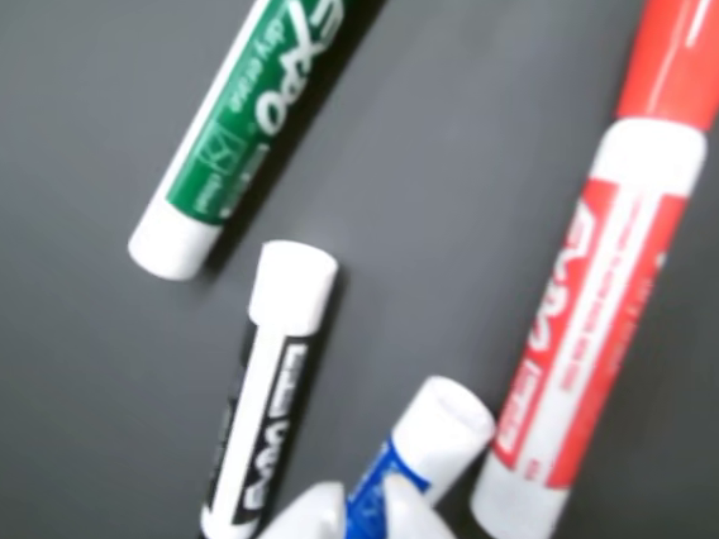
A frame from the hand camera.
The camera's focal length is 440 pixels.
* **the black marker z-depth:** 11.5 cm
